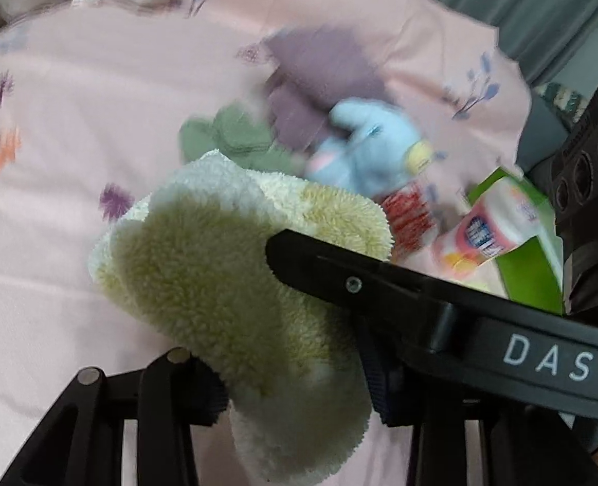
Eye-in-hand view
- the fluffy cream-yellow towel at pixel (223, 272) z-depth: 9.1 centimeters
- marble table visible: NO
